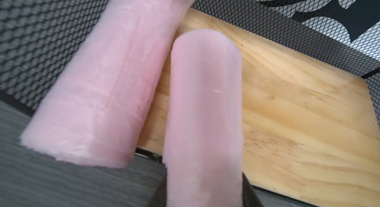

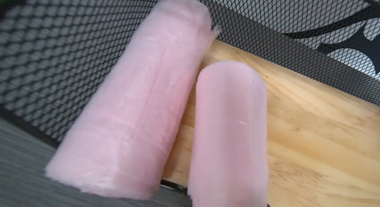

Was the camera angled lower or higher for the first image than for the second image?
Lower
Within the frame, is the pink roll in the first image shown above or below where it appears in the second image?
Above
